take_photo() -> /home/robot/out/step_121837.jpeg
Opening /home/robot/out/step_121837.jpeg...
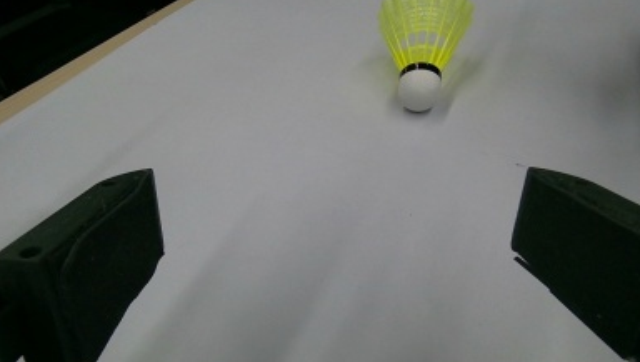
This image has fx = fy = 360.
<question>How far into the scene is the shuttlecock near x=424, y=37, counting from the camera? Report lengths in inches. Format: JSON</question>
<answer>{"estimate_in": 9.1}</answer>
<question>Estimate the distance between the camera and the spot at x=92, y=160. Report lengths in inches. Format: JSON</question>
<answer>{"estimate_in": 9.5}</answer>
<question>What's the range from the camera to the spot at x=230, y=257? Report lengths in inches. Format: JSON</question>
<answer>{"estimate_in": 6.9}</answer>
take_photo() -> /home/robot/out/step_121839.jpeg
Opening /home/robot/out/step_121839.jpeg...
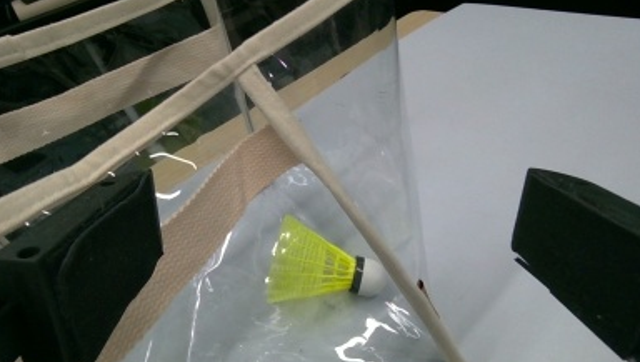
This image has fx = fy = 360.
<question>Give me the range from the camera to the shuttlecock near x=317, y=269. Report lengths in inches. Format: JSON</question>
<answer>{"estimate_in": 9.8}</answer>
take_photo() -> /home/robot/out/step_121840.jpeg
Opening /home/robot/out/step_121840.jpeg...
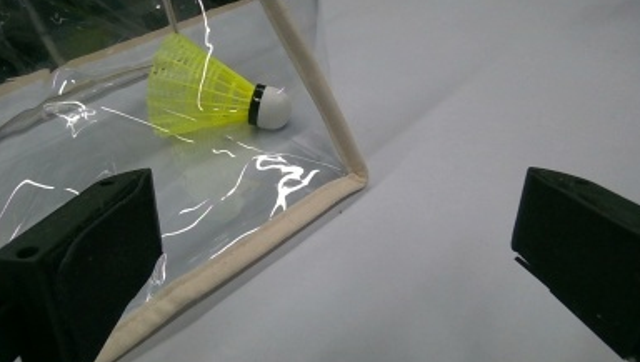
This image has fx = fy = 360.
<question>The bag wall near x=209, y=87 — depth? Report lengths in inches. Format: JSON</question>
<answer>{"estimate_in": 8.4}</answer>
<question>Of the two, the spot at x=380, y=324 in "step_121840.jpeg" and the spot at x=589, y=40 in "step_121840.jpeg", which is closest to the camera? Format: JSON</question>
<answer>{"estimate": "spot at x=380, y=324 in \"step_121840.jpeg\""}</answer>
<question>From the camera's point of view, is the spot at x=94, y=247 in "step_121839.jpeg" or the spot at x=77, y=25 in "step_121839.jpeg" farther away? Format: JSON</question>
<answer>{"estimate": "spot at x=77, y=25 in \"step_121839.jpeg\""}</answer>
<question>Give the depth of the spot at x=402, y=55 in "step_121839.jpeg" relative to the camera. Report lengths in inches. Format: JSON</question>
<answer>{"estimate_in": 20.4}</answer>
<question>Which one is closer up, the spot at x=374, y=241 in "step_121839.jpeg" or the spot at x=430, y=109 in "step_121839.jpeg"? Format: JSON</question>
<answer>{"estimate": "spot at x=374, y=241 in \"step_121839.jpeg\""}</answer>
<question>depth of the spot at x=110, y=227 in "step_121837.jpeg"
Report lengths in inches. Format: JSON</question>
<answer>{"estimate_in": 2.7}</answer>
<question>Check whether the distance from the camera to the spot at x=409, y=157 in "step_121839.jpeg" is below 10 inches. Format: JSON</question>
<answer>{"estimate": false}</answer>
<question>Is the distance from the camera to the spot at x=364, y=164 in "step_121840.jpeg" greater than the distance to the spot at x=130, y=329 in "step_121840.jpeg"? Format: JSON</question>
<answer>{"estimate": true}</answer>
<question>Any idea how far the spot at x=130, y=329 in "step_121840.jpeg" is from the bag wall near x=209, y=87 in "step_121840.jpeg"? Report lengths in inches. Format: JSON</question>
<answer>{"estimate_in": 5.4}</answer>
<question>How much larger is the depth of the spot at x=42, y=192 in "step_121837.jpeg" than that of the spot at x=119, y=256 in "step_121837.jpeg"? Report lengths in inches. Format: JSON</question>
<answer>{"estimate_in": 6.0}</answer>
